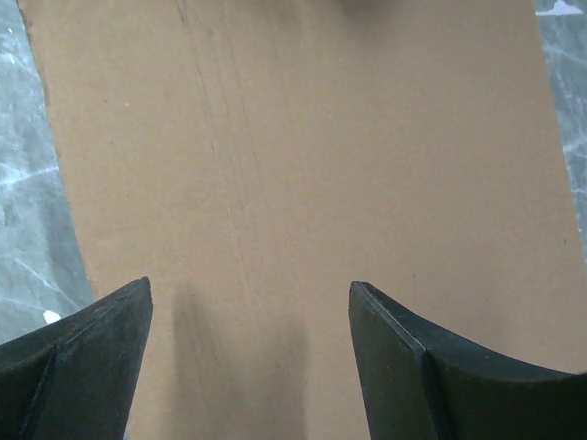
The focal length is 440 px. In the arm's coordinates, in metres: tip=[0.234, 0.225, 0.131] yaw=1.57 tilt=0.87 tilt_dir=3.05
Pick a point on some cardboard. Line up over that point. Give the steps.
Cardboard: pixel (307, 142)
Going straight down, the gripper lands at: (245, 282)
Gap right in the picture ≈ 0.028 m
Gap up in the picture ≈ 0.060 m
Picture right, in the arm's axes = (cos(yaw), sin(yaw)) = (cos(1.57), sin(1.57)) = (0.001, 1.000)
Picture up, in the arm's axes = (-sin(yaw), cos(yaw)) = (-1.000, 0.001)
Move = gap right * picture right + gap up * picture up = 0.028 * (0.001, 1.000) + 0.060 * (-1.000, 0.001) = (-0.060, 0.028) m
Goal = tip + move = (0.234, 0.225) + (-0.060, 0.028) = (0.174, 0.253) m
Distance to move = sqrt((-0.060)^2 + 0.028^2) = 0.066 m
Lined up to begin with (within 0.02 m)? 0.066 >= 0.02, so no
